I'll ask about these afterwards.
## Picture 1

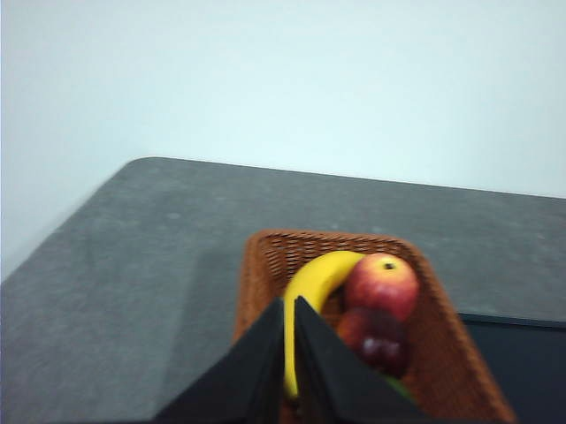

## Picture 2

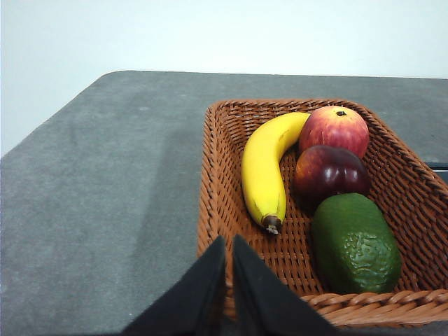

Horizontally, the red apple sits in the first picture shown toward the right.
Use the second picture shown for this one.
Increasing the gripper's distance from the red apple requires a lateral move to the left.
